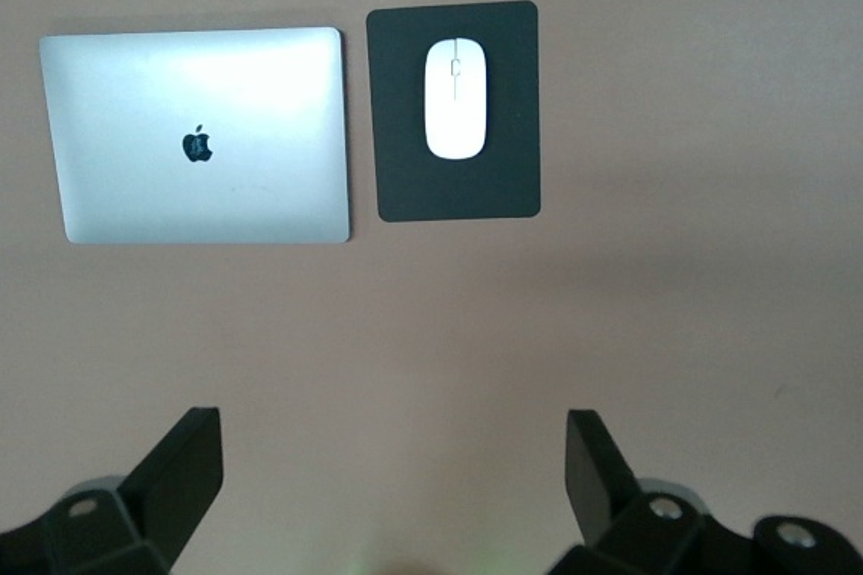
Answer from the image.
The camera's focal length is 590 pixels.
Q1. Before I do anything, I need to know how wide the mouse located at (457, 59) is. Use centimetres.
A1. I'd say 6.0 cm.

